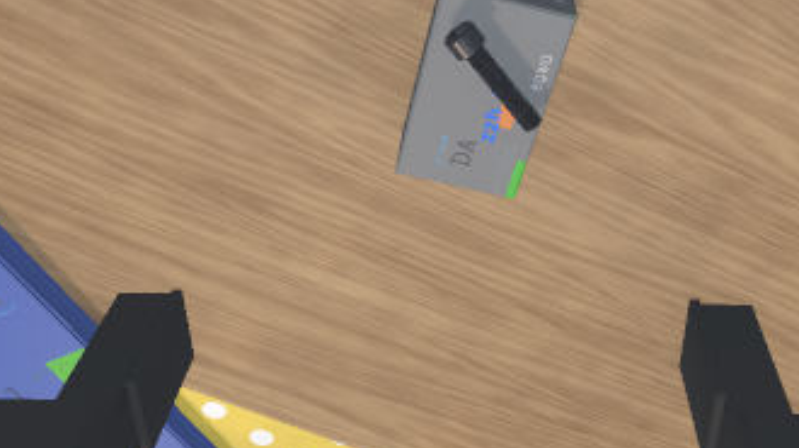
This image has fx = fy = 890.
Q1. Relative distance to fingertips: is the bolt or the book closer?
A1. bolt

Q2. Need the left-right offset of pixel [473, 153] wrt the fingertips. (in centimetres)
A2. 0.4 to the right

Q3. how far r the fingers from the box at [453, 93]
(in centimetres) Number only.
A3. 8.9

